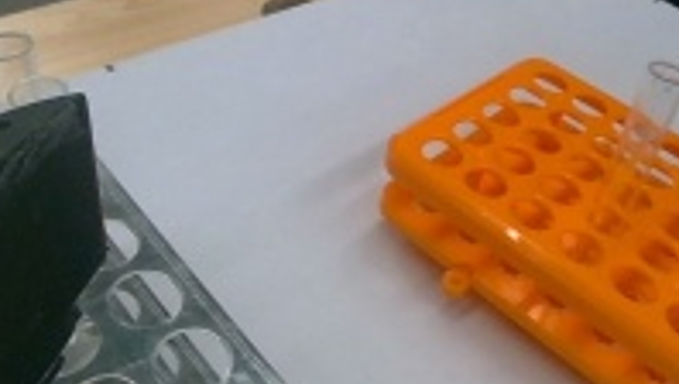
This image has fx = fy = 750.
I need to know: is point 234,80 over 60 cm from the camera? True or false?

False

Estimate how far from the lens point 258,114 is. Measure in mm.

386

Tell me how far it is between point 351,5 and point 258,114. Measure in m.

0.135

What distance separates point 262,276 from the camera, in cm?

31.2

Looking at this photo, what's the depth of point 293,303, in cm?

30.5

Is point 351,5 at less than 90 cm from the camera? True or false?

True

